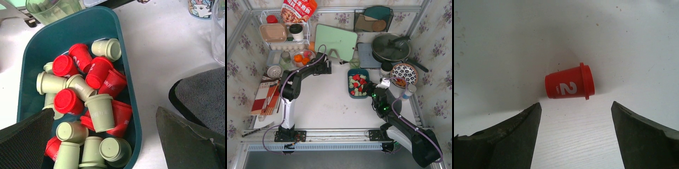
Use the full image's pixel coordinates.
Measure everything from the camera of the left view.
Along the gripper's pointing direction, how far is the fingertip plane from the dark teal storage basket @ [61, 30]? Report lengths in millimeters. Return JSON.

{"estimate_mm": 191}

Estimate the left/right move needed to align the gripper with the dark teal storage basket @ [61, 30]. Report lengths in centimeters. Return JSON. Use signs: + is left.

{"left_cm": 7}

